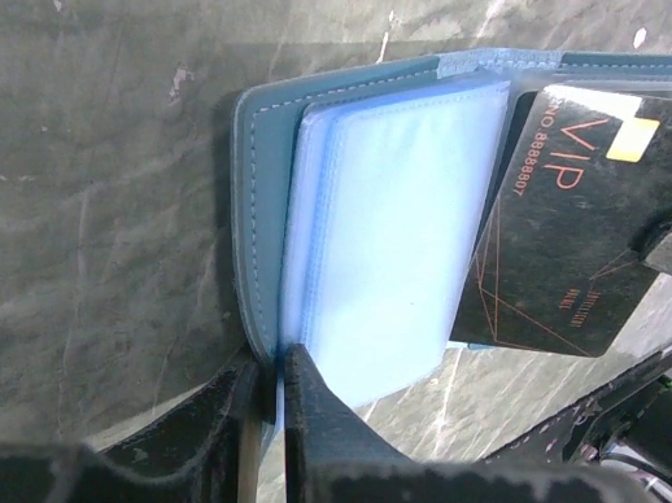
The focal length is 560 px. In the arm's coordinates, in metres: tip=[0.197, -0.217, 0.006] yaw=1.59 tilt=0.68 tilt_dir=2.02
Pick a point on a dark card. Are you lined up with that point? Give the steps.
Dark card: pixel (620, 158)
Where the gripper would land, going straight down: (264, 342)
Error right in the picture ≈ 0.085 m
Error up in the picture ≈ 0.045 m
Picture right, in the arm's axes = (cos(yaw), sin(yaw)) = (cos(1.59), sin(1.59)) = (-0.019, 1.000)
Picture up, in the arm's axes = (-sin(yaw), cos(yaw)) = (-1.000, -0.019)
Move = error right × picture right + error up × picture up = 0.085 × (-0.019, 1.000) + 0.045 × (-1.000, -0.019) = (-0.047, 0.084) m
New position = tip + move = (0.197, -0.217) + (-0.047, 0.084) = (0.150, -0.133) m
Length of the move = √((-0.047)² + 0.084²) = 0.096 m
Lined up (within 0.02 m)? 0.096 ≥ 0.02, so no
